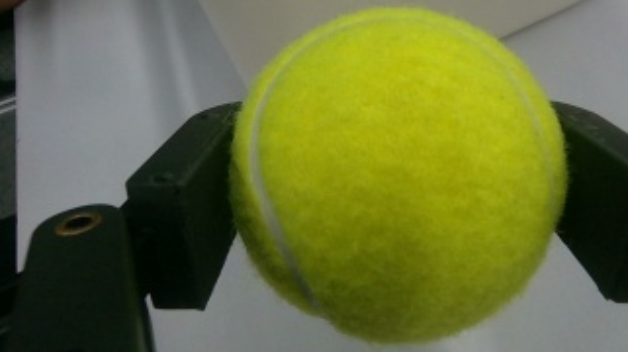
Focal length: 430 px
The span of the fuzzy yellow-green tennis ball at <398, 173> from edge to edge is 6.5 centimeters.
The distance from the camera to the fuzzy yellow-green tennis ball at <398, 173> comes out to 7.2 centimeters.
